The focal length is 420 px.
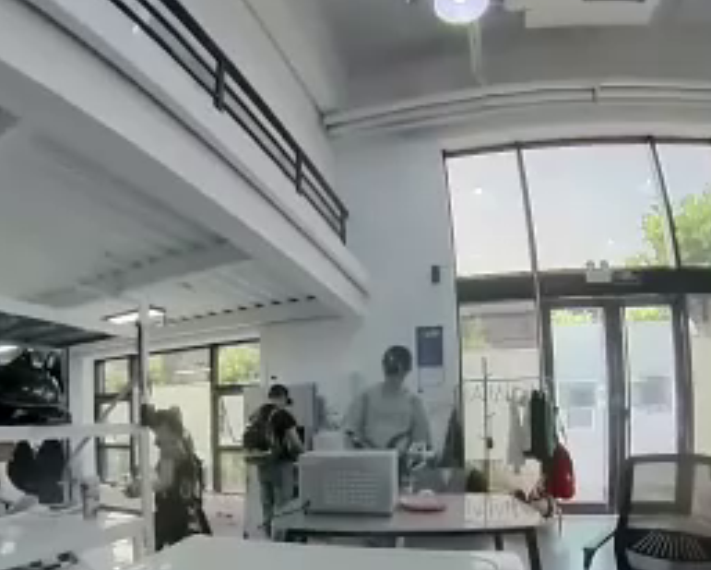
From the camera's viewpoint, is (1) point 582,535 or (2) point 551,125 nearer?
(1) point 582,535

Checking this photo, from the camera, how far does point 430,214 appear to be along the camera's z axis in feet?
16.66

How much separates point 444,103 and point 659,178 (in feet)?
8.66

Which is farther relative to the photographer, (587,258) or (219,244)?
(587,258)

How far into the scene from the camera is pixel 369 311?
490.9cm

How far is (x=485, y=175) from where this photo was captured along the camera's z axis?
523.3 centimetres

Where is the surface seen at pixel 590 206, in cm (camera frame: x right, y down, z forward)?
(270.7, -102.1, 476.4)

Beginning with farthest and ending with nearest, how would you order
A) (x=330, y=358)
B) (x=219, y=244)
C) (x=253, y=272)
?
1. (x=330, y=358)
2. (x=253, y=272)
3. (x=219, y=244)

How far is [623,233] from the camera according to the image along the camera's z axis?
4555 mm

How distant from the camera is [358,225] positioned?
5.28 m

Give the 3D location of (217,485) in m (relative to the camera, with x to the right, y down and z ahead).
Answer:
(-1.920, 2.697, 5.057)

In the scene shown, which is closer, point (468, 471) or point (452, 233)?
point (468, 471)

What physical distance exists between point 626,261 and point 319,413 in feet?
12.75

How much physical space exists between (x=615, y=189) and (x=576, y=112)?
40.06 inches

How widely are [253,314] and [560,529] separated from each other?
437.2 centimetres

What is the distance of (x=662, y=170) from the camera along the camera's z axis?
457.5 cm

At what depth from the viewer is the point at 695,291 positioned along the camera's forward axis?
4.12 m

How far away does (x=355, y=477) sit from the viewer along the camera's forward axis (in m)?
1.67

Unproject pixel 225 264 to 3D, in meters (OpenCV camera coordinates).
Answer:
(-1.068, -0.200, 3.445)

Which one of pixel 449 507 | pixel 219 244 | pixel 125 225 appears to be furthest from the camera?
pixel 219 244

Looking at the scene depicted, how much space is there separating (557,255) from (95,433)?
15.689 feet

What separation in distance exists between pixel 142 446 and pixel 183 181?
1.36 m

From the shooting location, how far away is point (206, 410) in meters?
5.45
